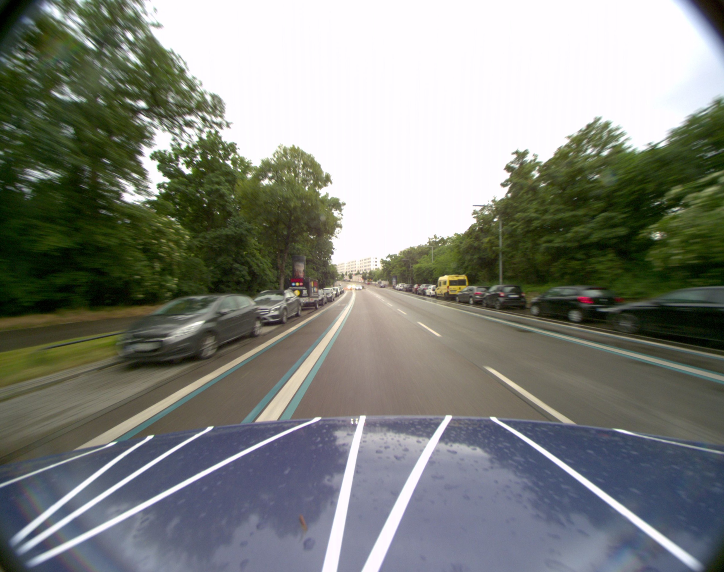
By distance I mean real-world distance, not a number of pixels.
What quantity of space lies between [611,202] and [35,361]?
24.5 meters

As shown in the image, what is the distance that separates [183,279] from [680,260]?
25.4m

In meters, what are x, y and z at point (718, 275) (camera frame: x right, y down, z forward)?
(12.19, -0.46, 8.72)

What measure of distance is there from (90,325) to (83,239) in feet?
11.5

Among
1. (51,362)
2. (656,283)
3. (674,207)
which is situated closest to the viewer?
(51,362)

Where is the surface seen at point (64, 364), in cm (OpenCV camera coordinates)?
(-620, 157, 526)

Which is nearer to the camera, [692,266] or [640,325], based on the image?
[640,325]

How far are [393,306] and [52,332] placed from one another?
16200 mm

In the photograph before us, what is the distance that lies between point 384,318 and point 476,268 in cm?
2305

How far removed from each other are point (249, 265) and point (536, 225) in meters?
23.5

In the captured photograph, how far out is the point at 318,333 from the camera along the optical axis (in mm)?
9256

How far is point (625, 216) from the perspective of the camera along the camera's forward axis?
13432mm

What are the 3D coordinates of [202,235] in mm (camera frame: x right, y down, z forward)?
(-14137, -4650, 22388)

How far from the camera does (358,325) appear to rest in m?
10.6

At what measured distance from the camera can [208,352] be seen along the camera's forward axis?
5775 mm

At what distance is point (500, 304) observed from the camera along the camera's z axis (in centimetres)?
1535

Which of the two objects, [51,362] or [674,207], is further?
[674,207]

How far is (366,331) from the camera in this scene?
9.11 m

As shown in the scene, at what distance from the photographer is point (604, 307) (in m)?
9.37

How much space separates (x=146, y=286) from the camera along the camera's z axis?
13093 mm

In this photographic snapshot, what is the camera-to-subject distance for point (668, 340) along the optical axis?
6964 millimetres

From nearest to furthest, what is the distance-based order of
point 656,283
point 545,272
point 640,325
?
point 640,325 < point 656,283 < point 545,272

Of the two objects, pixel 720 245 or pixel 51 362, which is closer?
pixel 51 362
